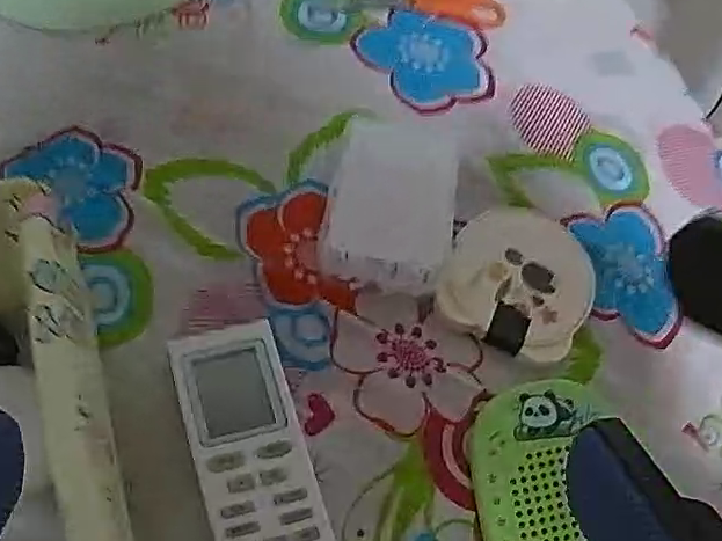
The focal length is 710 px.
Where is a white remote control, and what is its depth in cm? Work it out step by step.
Location: (262, 476)
Opposite edges: (199, 488), (311, 459)
Span in pixels = √((311 - 199)² + (488 - 459)²) = 116 px
Physical span ≈ 4.4 cm
Depth = focal length · physical span / span in pixels = 710 · 4.4 / 116 = 26.9 cm
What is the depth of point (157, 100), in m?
0.383
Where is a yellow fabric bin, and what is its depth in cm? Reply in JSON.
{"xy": [63, 406], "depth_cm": 19.4}
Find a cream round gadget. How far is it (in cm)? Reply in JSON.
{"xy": [520, 283], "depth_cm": 32.2}
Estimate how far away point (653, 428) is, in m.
0.292
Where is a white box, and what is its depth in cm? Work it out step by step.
Location: (391, 206)
Opposite edges: (328, 197), (455, 214)
Span in pixels = √((455 - 328)² + (214 - 197)²) = 128 px
Physical span ≈ 5.9 cm
Depth = focal length · physical span / span in pixels = 710 · 5.9 / 128 = 32.7 cm
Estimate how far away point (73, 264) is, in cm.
25.2
